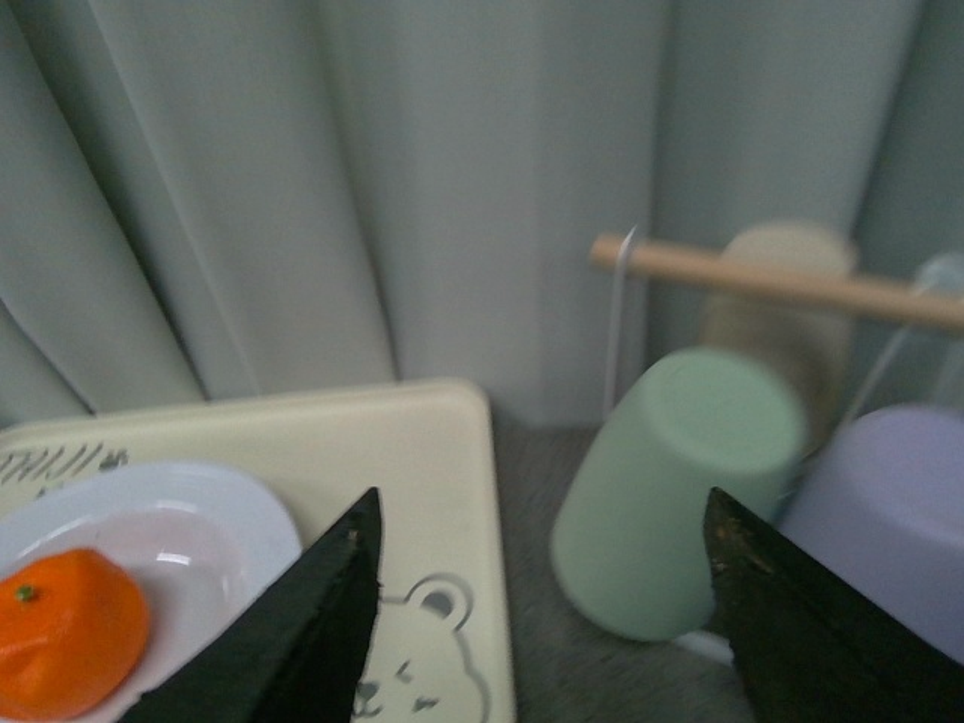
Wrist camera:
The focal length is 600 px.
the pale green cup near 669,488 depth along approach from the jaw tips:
6.8 centimeters
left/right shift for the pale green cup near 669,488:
right by 5.0 centimeters
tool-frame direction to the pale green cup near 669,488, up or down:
down
